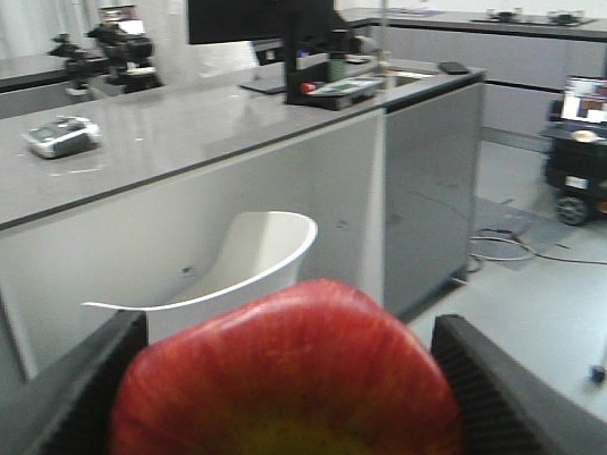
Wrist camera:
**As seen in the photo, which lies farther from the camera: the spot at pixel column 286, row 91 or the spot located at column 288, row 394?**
The spot at pixel column 286, row 91 is more distant.

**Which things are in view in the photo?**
A rounded object between dark gripper fingers, a white curved chair-like object, a long counter, a dark screen, cables and a wheeled device

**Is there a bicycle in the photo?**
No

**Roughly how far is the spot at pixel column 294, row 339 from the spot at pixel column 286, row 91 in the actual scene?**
About 1.73 m, straight-line.

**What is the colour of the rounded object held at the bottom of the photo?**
Red

